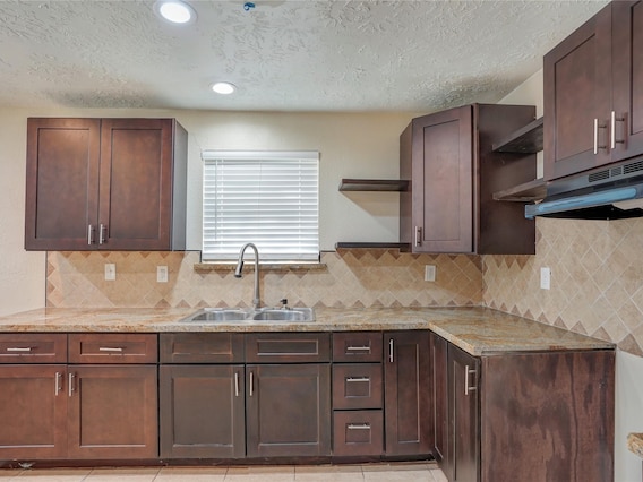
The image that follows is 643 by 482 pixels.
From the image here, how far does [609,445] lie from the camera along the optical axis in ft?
5.61

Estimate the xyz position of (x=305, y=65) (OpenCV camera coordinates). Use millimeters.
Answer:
(-93, -998, 2255)

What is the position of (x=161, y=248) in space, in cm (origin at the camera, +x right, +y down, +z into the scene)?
(-106, 5, 264)

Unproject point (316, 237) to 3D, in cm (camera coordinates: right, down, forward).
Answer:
(-4, -3, 303)

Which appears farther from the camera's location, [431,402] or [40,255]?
[40,255]

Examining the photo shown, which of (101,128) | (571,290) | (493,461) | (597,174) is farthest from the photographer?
(101,128)

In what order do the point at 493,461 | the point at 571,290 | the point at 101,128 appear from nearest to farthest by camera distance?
the point at 493,461 → the point at 571,290 → the point at 101,128

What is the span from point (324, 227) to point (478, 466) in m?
1.82

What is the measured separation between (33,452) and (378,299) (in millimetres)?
2332

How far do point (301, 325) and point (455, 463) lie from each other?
3.49ft

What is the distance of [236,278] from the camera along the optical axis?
3008 mm

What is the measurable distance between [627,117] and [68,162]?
2993 mm

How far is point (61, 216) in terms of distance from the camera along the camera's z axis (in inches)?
103

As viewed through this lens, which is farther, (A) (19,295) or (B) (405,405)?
(A) (19,295)

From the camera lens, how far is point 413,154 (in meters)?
2.65

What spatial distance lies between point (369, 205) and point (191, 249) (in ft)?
4.53

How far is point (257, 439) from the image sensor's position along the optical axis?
7.70 ft

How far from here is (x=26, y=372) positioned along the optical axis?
231 centimetres

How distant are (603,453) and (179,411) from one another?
2.15 meters

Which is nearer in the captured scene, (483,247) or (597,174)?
(597,174)

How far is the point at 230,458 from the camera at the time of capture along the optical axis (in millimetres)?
2360

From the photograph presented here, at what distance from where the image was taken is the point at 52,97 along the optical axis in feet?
9.07

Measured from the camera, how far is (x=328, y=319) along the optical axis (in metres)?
2.48
